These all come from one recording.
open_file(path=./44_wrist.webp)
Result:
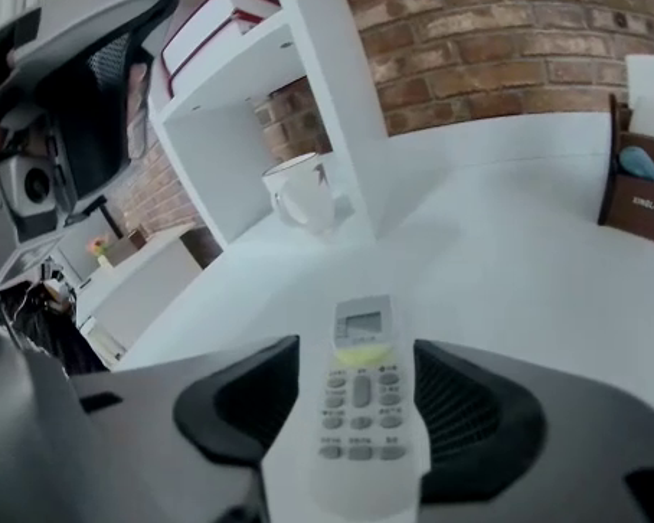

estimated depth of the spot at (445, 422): 0.065m.
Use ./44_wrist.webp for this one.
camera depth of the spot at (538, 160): 0.255m.
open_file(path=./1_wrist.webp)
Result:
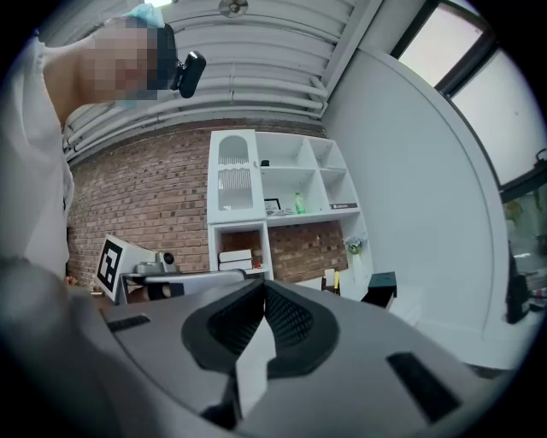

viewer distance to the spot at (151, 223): 0.844m.
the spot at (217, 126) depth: 1.178m.
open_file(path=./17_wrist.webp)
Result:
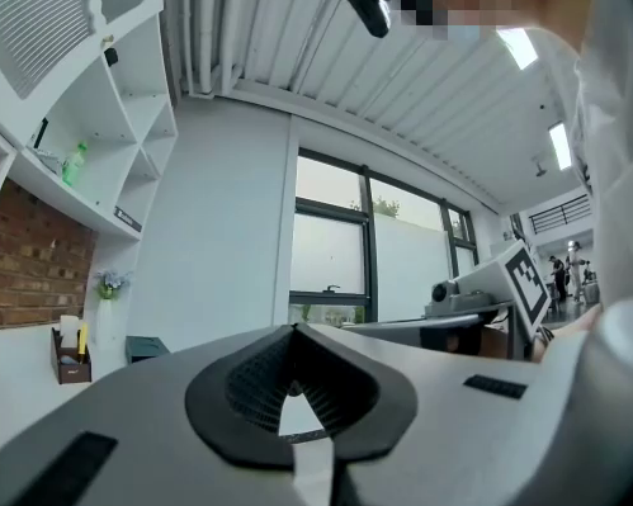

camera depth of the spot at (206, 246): 1.068m.
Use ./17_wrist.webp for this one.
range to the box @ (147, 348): 0.531m.
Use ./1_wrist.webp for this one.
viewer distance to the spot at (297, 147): 0.993m.
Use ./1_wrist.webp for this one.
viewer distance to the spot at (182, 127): 1.115m.
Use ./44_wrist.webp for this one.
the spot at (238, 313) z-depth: 0.241m.
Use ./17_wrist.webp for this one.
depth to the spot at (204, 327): 0.989m.
